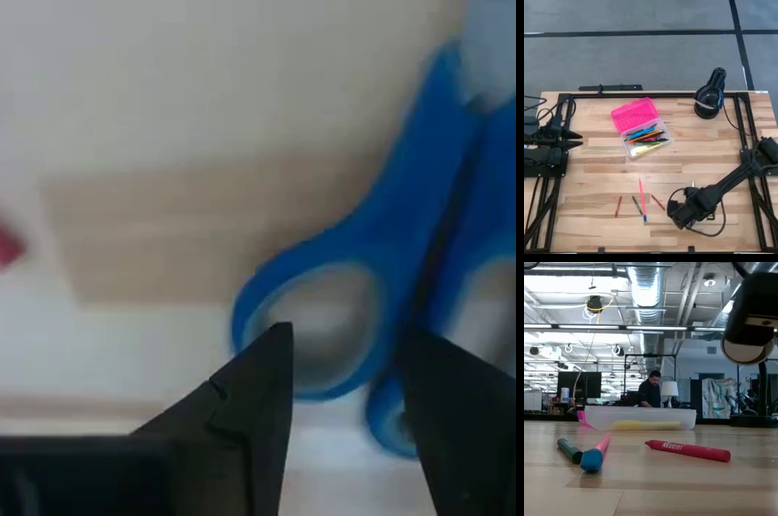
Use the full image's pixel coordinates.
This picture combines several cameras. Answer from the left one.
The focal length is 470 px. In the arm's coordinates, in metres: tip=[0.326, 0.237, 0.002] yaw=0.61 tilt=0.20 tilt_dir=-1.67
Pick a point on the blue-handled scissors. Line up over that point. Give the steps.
Blue-handled scissors: pixel (417, 287)
Going straight down, the gripper lands at: (349, 311)
Error right in the image ≈ 0.016 m
Error up in the image ≈ 0.012 m
Image right, in the arm's axes = (cos(yaw), sin(yaw)) = (cos(0.61), sin(0.61)) = (0.820, 0.573)
Image up, in the arm's axes = (-sin(yaw), cos(yaw)) = (-0.573, 0.820)
Move = error right × image right + error up × image up = 0.016 × (0.820, 0.573) + 0.012 × (-0.573, 0.820) = (0.006, 0.019) m
New position = tip + move = (0.326, 0.237) + (0.006, 0.019) = (0.332, 0.256) m
Distance to move = √(0.006² + 0.019²) = 0.01992 m
Lined up before moving (within 0.02 m)? 0.01992 < 0.02, so yes
